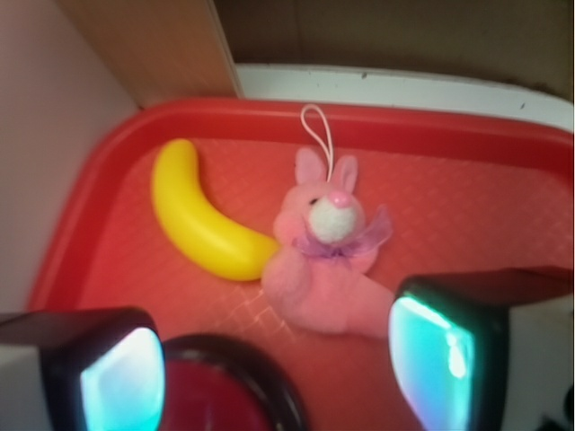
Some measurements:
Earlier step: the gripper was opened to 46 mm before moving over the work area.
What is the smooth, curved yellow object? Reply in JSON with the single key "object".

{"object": "toy banana"}

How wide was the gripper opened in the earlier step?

46 mm

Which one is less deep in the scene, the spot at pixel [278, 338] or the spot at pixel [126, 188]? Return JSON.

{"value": "spot at pixel [278, 338]"}

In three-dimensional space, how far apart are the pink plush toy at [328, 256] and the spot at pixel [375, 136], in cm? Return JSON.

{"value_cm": 7}

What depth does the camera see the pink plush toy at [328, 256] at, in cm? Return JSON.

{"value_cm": 12}

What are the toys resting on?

They are resting on a red tray with a raised rim.

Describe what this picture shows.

A yellow toy banana and a pink plush animal with a purple ribbon lie in a red tray, with gripper fingers and a round black-rimmed object at the bottom of the view.

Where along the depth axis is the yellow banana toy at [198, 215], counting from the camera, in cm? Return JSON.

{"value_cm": 14}

